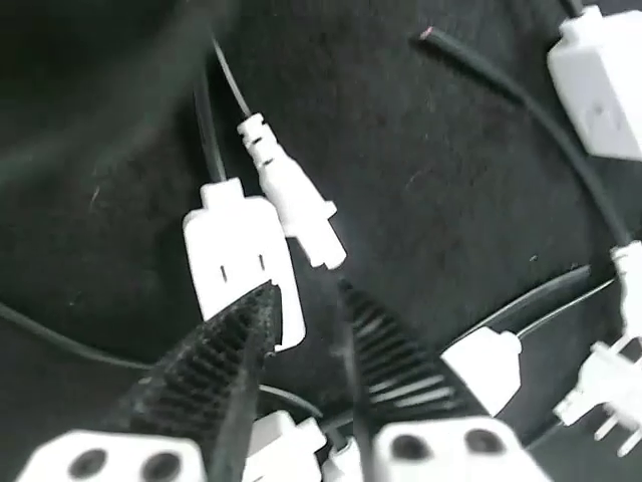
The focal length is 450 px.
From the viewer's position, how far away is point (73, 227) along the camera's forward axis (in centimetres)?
14.1

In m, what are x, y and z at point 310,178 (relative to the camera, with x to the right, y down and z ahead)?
(-0.002, -0.020, 0.160)

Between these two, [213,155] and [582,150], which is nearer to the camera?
[213,155]

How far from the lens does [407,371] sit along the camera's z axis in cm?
9.6

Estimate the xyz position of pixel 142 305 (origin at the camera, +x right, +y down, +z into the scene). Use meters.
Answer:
(-0.058, 0.024, 0.153)

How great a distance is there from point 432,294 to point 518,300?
44 millimetres

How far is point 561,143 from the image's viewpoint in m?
0.189

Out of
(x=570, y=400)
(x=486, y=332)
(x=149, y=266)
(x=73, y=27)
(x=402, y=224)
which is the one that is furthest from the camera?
(x=570, y=400)

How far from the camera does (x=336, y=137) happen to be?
0.522ft

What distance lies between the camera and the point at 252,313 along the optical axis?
0.384ft

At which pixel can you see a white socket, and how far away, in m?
(239,263), 0.144 m

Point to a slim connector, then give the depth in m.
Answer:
(292,196), 0.146 m

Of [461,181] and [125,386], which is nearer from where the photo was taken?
[125,386]

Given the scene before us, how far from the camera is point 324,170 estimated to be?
0.161 metres

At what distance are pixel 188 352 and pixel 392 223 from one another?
0.320 ft

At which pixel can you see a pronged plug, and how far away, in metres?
(610, 385), 0.219 metres

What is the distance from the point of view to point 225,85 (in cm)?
14.4

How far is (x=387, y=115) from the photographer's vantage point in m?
0.163

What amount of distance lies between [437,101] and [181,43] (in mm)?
91

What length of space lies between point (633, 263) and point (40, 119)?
24.1 cm

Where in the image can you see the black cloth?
(421, 192)

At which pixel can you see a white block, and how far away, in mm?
(601,84), 159 mm
